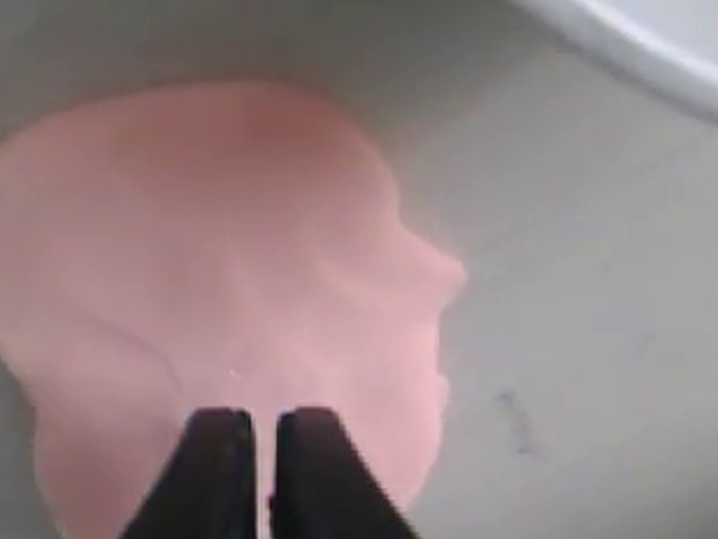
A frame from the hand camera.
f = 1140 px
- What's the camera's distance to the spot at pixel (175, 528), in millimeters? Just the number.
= 92
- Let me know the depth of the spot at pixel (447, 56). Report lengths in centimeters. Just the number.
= 13.3
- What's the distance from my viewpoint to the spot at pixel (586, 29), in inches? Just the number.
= 3.0
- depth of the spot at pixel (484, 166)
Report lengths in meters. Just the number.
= 0.139
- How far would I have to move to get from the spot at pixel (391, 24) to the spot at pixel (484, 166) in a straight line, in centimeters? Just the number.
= 2.1
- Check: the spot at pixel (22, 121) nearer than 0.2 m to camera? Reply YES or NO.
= YES.
